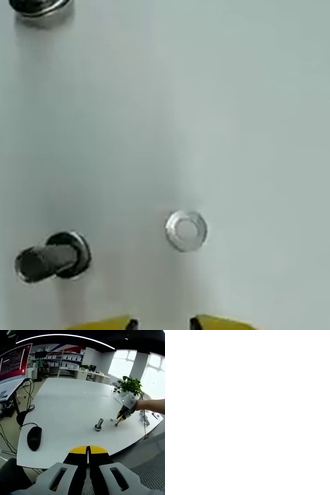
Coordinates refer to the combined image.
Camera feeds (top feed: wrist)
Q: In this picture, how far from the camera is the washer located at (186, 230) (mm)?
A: 144 mm from the camera.
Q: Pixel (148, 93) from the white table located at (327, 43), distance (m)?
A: The distance is about 0.125 m.
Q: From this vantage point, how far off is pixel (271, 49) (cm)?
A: Its depth is about 17.2 cm.
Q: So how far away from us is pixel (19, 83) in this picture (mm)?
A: 151 mm, roughly.
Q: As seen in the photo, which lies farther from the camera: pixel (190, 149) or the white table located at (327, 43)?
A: I think the white table located at (327, 43).
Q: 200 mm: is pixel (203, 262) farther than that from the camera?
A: nope
